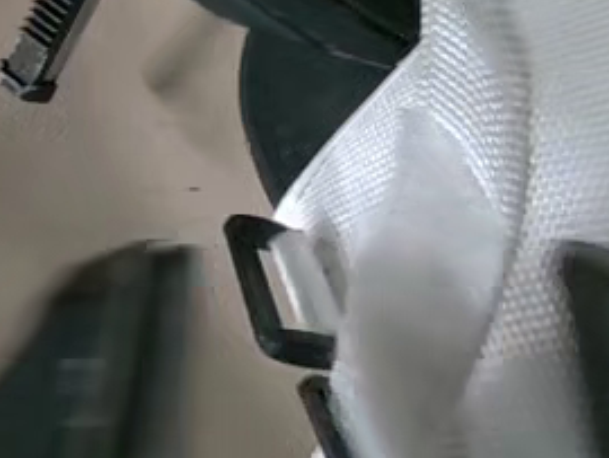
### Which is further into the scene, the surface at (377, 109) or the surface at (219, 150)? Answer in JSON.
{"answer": "surface at (219, 150)"}

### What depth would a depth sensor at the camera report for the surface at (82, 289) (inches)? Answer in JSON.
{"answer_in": 3.3}

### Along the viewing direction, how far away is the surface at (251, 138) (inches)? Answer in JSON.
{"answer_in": 6.8}

